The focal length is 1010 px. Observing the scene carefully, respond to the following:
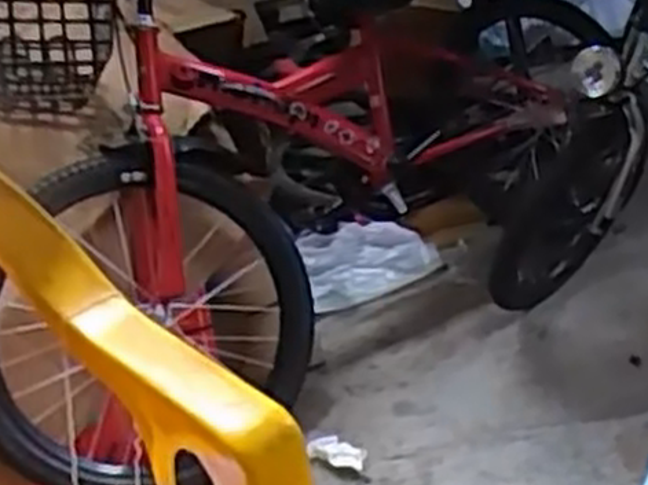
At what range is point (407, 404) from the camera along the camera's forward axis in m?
1.70

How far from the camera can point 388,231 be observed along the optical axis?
2077 millimetres

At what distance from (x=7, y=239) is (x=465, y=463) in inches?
33.07

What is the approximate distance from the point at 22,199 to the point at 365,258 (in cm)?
112.5

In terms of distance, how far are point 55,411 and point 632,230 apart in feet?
3.60

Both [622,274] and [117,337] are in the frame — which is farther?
[622,274]

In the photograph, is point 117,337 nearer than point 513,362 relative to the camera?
Yes

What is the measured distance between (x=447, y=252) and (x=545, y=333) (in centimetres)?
33.0

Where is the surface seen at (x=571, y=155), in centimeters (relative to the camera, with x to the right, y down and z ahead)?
(41.8, -14.4, 168.0)

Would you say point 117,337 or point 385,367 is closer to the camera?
point 117,337

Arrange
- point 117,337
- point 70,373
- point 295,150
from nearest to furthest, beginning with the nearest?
point 117,337
point 70,373
point 295,150

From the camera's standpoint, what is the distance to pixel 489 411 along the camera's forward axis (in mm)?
1727

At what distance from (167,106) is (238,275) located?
1.024ft

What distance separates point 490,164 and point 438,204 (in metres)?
0.13

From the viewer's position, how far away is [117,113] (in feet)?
5.76

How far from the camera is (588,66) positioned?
1.45 meters

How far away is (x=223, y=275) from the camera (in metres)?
1.74

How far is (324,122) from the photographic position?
1.83m

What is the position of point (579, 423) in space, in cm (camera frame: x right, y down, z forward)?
(40.9, 29.2, 161.4)

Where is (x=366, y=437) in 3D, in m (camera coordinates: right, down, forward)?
(0.075, 0.304, 1.661)

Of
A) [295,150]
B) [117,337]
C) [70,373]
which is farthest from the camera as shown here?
[295,150]

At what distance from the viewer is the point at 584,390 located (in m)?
1.72

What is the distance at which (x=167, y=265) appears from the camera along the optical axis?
170.5 cm
